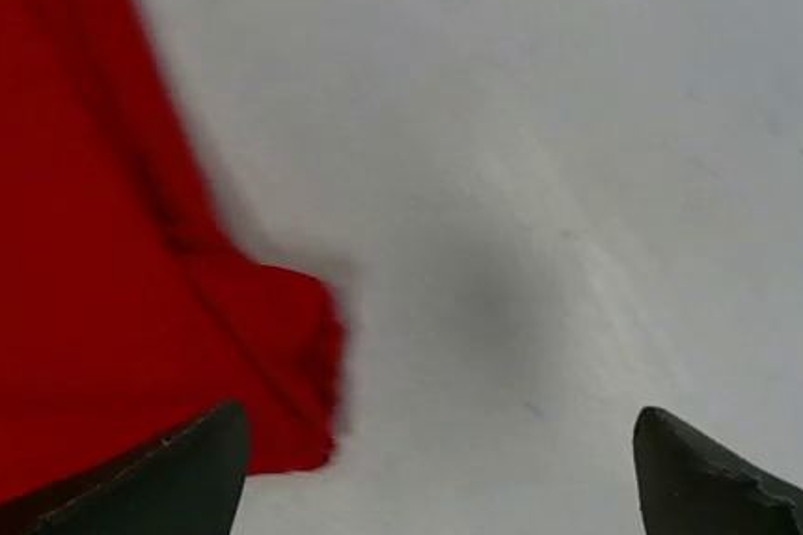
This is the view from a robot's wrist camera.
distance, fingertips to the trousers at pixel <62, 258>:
0.203 m
